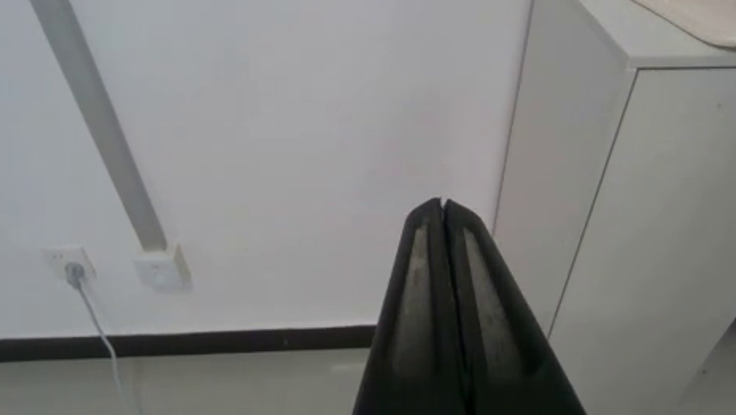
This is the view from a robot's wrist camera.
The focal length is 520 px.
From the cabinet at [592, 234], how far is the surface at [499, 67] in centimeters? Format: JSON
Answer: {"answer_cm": 31.7}
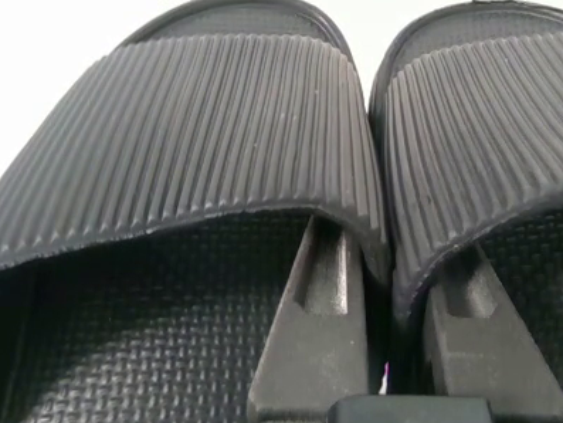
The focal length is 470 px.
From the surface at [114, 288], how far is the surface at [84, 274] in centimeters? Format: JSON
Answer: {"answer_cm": 0.8}
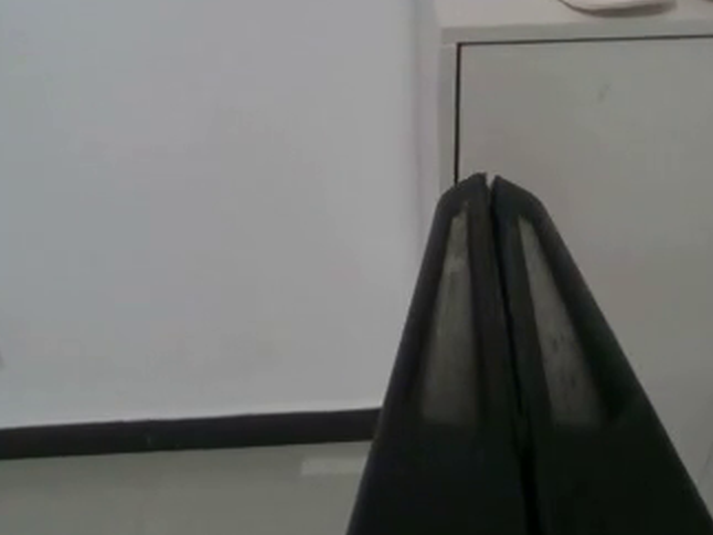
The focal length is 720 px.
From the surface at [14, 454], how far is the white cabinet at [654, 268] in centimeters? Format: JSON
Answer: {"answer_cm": 101.6}
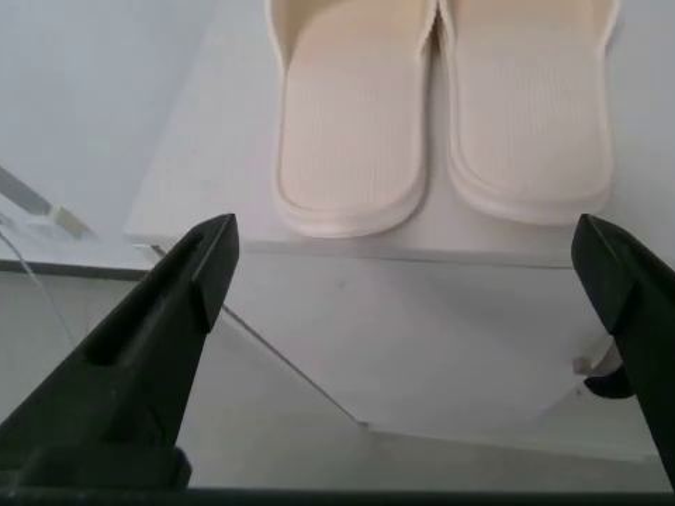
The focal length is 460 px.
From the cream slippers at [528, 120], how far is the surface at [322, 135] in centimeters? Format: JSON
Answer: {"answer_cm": 10.8}
